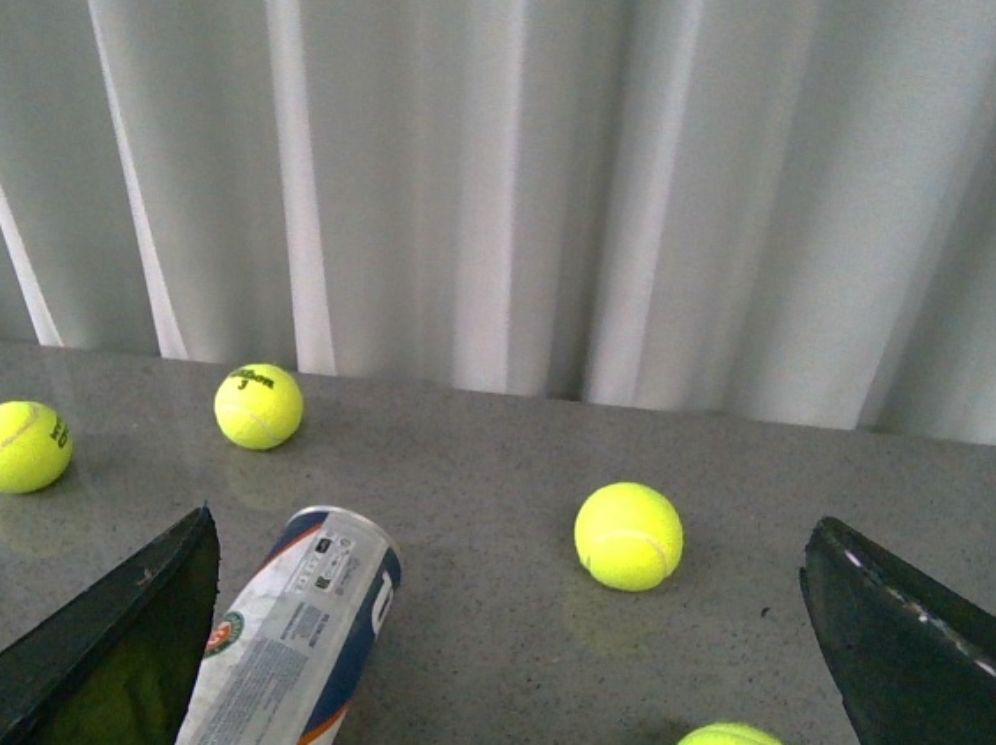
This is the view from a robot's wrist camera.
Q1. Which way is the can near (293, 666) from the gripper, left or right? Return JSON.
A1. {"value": "left"}

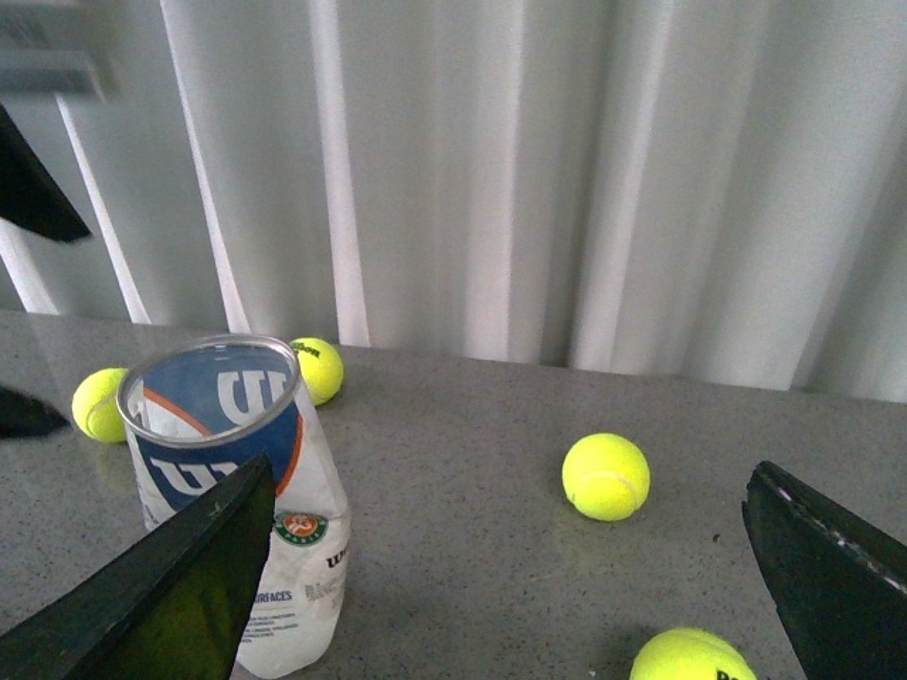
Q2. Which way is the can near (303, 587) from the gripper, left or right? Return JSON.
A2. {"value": "left"}

